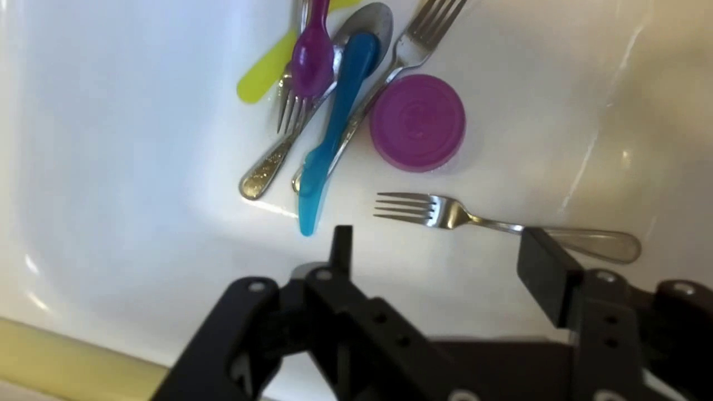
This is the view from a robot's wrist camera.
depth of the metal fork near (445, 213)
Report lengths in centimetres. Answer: 33.6 centimetres
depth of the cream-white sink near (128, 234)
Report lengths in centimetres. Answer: 29.1 centimetres
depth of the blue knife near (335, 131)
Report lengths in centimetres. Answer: 33.7 centimetres
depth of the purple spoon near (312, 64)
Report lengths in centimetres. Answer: 32.1 centimetres
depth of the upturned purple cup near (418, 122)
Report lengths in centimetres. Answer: 25.2 centimetres
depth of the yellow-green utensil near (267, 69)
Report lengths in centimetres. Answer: 33.6 centimetres
